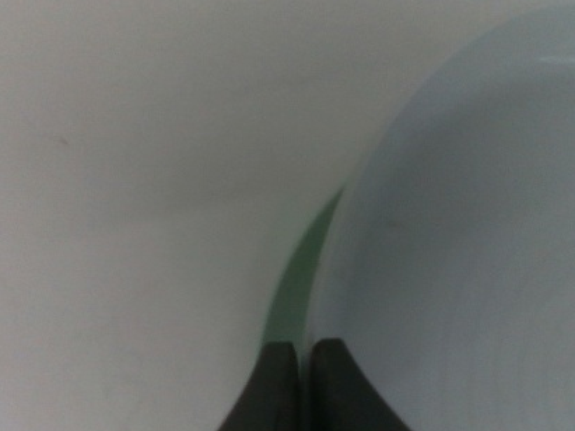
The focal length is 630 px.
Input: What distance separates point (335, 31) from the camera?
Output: ~21.3 centimeters
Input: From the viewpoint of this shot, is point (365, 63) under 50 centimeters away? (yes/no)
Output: Yes
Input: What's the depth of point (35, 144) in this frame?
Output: ~18.5 centimeters
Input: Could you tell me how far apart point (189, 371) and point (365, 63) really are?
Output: ~11.4 centimeters
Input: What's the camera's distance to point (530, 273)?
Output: ~16.9 centimeters
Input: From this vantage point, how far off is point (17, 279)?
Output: ~17.4 centimeters
